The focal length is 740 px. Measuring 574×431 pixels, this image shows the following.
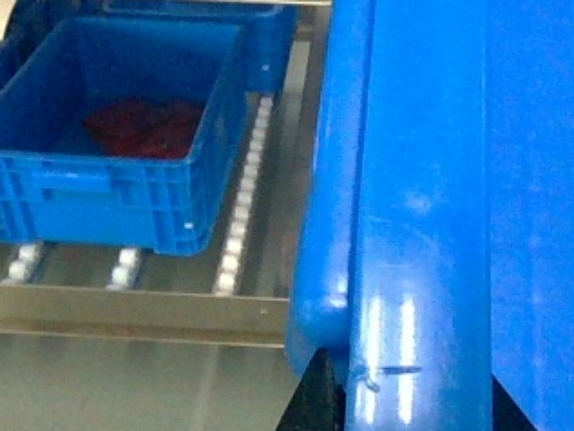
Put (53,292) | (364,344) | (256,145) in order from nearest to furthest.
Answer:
1. (364,344)
2. (53,292)
3. (256,145)

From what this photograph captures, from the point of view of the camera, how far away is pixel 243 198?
45.62 inches

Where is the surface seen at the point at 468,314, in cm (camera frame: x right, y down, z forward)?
(1.9, 1.1, 7.7)

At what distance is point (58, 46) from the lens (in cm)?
123.0

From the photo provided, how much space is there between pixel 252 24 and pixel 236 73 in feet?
0.459

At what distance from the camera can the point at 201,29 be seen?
1.270 metres

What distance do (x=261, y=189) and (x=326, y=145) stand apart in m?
1.097

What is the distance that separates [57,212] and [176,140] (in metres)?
0.271

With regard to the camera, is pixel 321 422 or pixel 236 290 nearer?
pixel 321 422

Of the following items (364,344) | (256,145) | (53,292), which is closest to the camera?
(364,344)

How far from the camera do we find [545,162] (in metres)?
0.264

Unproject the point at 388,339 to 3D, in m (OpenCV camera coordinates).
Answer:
(0.011, 0.013, 0.077)

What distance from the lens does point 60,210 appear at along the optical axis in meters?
1.022

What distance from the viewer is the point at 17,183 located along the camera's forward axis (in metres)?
0.998

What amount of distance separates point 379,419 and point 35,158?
0.962 m

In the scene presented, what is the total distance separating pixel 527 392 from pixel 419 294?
166 mm

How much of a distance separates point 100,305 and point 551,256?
793 millimetres

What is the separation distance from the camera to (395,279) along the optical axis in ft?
0.261

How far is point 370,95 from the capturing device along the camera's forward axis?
0.091 m

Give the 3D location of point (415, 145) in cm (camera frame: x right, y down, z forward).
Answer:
(1.5, -0.8, 8.6)

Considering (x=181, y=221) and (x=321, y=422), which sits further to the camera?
(x=181, y=221)

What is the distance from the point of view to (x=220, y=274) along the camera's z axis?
3.371 ft

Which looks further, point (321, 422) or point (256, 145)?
point (256, 145)
